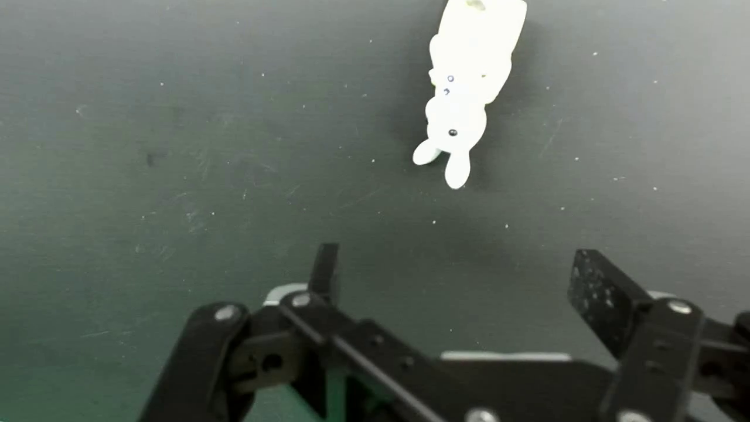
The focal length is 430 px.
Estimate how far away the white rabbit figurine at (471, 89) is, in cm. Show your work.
Real size: about 3.7 cm
Edge pixels: (430, 78), (496, 96)
Size in the image = sqrt((496 - 430)^2 + (96 - 78)^2) = 68 px
Depth = focal length * real size / size in the image = 430 * 3.7 / 68 = 23.4 cm
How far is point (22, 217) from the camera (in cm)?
32.7
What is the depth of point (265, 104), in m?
0.264
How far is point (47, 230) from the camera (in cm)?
32.9
